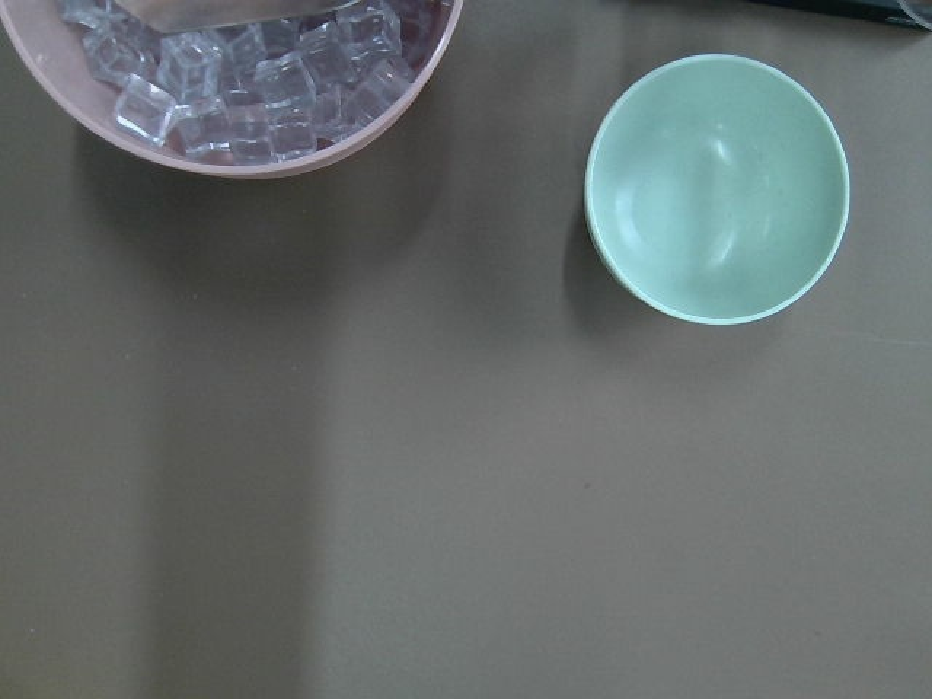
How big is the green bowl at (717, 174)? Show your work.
True size ~ 13.4 cm
Opposite edges: (717, 56), (717, 324)
Size in the image = 324 - 56 = 268 px
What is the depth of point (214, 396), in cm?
37.1
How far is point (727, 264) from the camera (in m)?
0.382
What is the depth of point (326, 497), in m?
0.376
